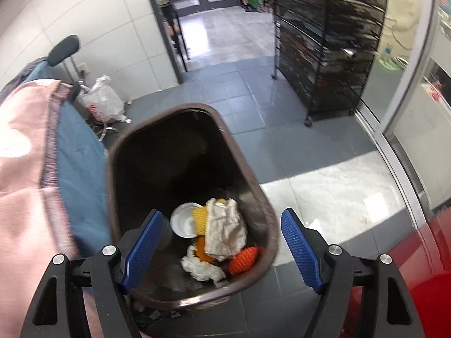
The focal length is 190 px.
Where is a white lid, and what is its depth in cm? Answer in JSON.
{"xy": [183, 220], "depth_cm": 47.8}
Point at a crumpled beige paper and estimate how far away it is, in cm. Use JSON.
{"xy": [225, 229], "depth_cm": 40.5}
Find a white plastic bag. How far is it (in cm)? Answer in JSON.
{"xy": [103, 101], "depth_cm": 105.1}
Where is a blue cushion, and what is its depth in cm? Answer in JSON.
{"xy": [78, 154], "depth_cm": 33.0}
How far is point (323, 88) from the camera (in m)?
0.770
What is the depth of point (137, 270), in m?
0.073
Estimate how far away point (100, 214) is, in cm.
26.9
